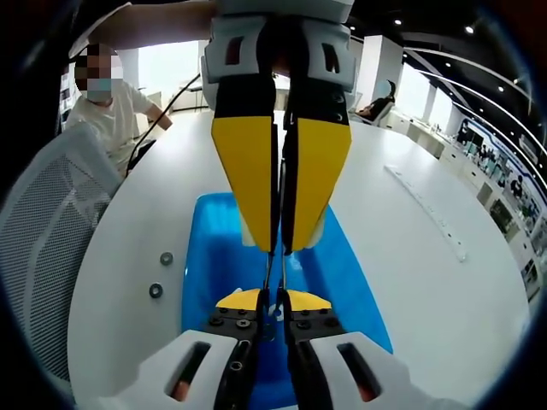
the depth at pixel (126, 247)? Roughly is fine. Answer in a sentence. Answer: Pixel (126, 247) is at a depth of 157 mm.
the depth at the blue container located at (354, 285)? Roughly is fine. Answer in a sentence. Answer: The blue container located at (354, 285) is at a depth of 114 mm.
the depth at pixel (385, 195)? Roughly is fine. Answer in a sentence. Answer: Pixel (385, 195) is at a depth of 289 mm.
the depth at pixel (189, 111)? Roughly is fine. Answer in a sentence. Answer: Pixel (189, 111) is at a depth of 3412 mm.
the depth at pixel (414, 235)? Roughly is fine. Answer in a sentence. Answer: Pixel (414, 235) is at a depth of 218 mm.
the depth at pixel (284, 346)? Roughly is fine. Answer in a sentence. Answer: Pixel (284, 346) is at a depth of 111 mm.
